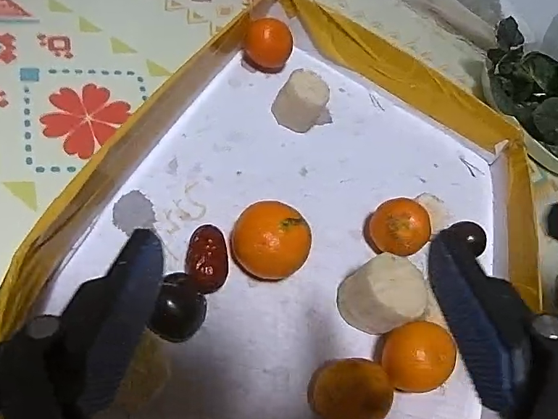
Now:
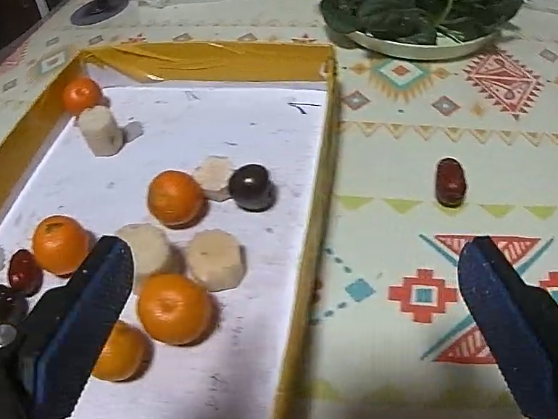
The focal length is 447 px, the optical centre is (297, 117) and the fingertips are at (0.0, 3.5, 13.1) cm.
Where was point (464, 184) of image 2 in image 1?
out of view
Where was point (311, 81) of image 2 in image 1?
[480, 147]
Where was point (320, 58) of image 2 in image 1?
[504, 134]
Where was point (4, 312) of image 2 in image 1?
[187, 315]
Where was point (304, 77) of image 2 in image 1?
[477, 140]
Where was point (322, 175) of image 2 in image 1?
[510, 254]
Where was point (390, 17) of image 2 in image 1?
[550, 123]
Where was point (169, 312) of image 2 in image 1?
[435, 364]
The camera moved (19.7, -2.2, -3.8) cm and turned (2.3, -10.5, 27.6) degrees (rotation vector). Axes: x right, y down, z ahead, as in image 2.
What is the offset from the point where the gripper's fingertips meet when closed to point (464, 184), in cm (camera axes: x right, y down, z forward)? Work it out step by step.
In image 1: out of view, so can't triangulate
Depth ~ 25.3 cm
Right of the camera ~ 10.1 cm
Down from the camera ~ 4.0 cm
From the fingertips = (right, down, depth) - fingertips = (10.1, 4.0, 25.3) - (0.0, 3.5, 13.1) = (10.1, 0.5, 12.2) cm
If I closed now, would that point be between the fingertips? no
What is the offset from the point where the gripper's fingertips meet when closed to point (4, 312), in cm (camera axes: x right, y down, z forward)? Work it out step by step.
In image 1: (187, 315)
Lens distortion: too large to triangulate
Depth ~ 19.6 cm
Right of the camera ~ -16.6 cm
Down from the camera ~ 11.1 cm
From the fingertips = (right, down, depth) - fingertips = (-16.6, 11.1, 19.6) - (0.0, 3.5, 13.1) = (-16.6, 7.6, 6.5) cm
If I closed now, would that point be between the fingertips? no
